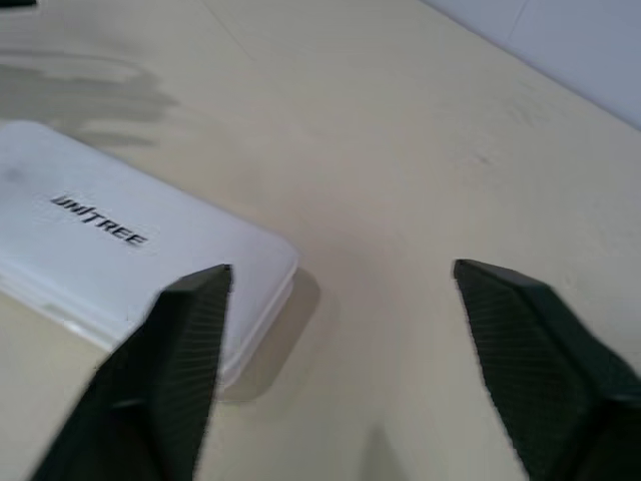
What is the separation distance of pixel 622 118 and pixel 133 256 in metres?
0.531

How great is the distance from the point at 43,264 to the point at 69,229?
20 millimetres

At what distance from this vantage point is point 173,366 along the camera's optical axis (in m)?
0.063

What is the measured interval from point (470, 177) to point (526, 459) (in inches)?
10.71

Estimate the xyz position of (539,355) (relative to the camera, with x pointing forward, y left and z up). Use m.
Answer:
(0.066, -0.038, -0.019)

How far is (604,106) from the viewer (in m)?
0.458

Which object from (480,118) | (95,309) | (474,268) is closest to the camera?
(474,268)

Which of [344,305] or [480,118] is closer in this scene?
[344,305]

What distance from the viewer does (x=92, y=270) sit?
171 mm

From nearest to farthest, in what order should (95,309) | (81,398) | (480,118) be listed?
(81,398), (95,309), (480,118)

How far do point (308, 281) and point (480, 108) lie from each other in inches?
11.33

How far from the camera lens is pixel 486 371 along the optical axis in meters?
0.084

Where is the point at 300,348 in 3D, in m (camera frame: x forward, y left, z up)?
(0.193, 0.007, -0.053)

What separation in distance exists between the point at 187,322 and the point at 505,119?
40.2 cm

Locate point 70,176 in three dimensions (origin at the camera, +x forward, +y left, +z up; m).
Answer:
(0.204, 0.127, 0.033)

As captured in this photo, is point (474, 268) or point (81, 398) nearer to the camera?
point (81, 398)

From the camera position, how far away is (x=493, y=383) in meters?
0.080

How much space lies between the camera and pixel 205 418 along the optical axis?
0.253ft

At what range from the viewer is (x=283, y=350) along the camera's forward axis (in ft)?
0.627

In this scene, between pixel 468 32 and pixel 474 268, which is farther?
pixel 468 32

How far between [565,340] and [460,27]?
600 millimetres

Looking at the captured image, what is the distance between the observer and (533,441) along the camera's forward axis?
0.066 metres

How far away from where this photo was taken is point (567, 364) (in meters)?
0.060
